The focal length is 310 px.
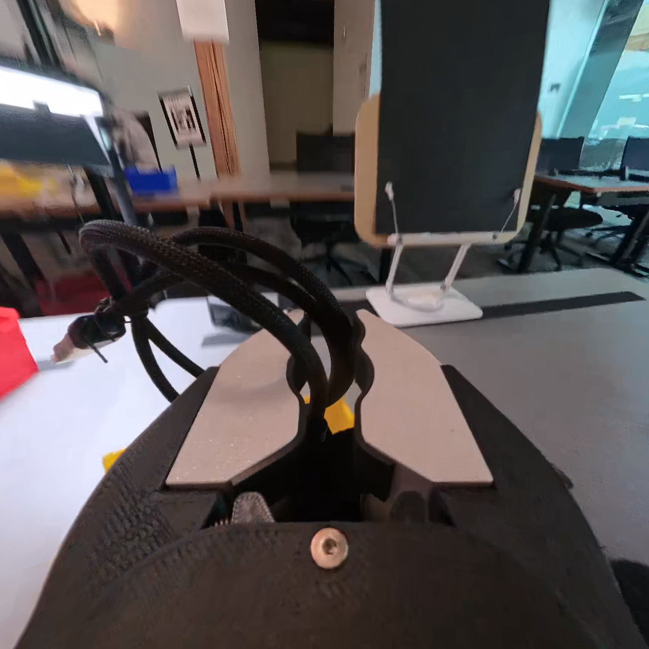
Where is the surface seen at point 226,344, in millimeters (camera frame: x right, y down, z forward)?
(-175, 38, 559)

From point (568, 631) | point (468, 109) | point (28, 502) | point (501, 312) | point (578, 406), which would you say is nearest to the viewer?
point (568, 631)

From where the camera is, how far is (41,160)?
1.315 ft

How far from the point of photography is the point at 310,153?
232.3cm

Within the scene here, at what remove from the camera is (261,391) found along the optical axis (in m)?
0.085

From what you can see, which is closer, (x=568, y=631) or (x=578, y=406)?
(x=568, y=631)

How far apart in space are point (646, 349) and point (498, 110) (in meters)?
0.507

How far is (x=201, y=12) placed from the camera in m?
2.000

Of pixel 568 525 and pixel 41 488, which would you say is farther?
pixel 41 488

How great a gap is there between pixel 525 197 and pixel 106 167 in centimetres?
70.8

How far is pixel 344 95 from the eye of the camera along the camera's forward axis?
5.008m

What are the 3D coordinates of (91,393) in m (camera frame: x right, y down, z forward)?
(-0.347, 0.106, 0.465)

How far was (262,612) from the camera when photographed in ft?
0.135

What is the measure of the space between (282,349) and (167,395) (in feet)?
0.342

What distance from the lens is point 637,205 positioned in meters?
2.701

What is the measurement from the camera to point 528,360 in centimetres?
52.1

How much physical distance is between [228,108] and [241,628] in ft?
9.182

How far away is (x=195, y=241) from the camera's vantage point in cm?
11.7

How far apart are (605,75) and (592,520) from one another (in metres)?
6.228

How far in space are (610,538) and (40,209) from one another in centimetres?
204.1

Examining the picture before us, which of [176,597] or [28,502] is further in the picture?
[28,502]

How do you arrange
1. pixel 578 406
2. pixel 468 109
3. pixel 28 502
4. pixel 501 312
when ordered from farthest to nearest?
1. pixel 501 312
2. pixel 468 109
3. pixel 578 406
4. pixel 28 502

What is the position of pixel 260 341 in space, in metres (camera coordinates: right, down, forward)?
(-0.022, 0.006, 0.106)
